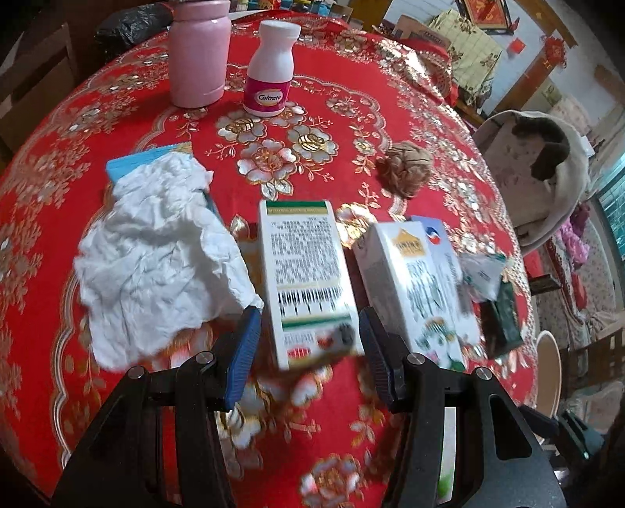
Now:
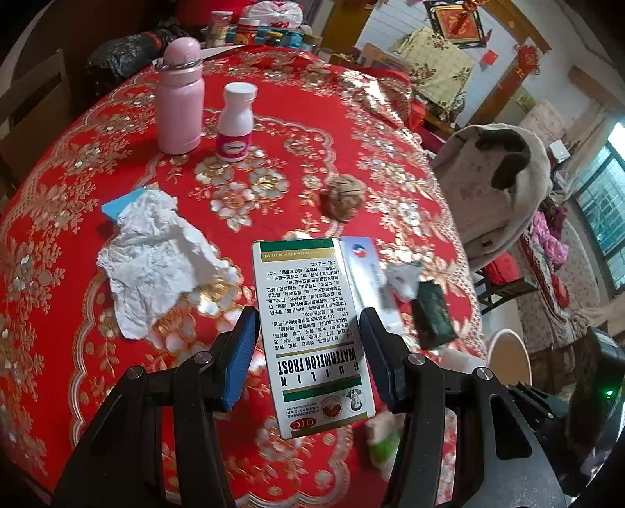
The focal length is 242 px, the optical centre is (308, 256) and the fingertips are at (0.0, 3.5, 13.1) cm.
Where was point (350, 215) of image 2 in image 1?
[414, 190]
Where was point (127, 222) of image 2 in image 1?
[124, 194]
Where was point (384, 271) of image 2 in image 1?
[459, 263]
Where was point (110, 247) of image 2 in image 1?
[97, 227]
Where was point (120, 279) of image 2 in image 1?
[94, 286]
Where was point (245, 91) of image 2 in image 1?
[286, 26]
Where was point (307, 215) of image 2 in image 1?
[364, 185]
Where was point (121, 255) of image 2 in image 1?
[106, 244]
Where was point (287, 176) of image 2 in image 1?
[334, 137]
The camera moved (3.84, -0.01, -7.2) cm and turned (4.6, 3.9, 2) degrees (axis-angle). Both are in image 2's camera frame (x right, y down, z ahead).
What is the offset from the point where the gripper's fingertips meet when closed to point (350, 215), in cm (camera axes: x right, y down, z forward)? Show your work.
In image 1: (414, 190)
Lens distortion: too large to triangulate
Depth ≈ 31.0 cm
Right of the camera = (x - centre x) · depth / focal length = (350 - 308) · 31.0 / 242 = 5.4 cm
Down from the camera = (y - centre y) · depth / focal length = (215 - 256) · 31.0 / 242 = -5.3 cm
Offset = (right, down, depth) - fingertips = (5.4, -5.3, 31.0) - (0.0, 3.5, 13.1) = (5.4, -8.8, 17.9) cm
Between the fingers? no
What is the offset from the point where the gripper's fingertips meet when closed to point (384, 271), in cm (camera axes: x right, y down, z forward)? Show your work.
In image 1: (459, 263)
Lens distortion: too large to triangulate
Depth ≈ 27.5 cm
Right of the camera ≈ 8.9 cm
Down from the camera ≈ 1.8 cm
Offset = (right, down, depth) - fingertips = (8.9, 1.8, 27.5) - (0.0, 3.5, 13.1) = (8.9, -1.7, 14.4) cm
Between the fingers? no
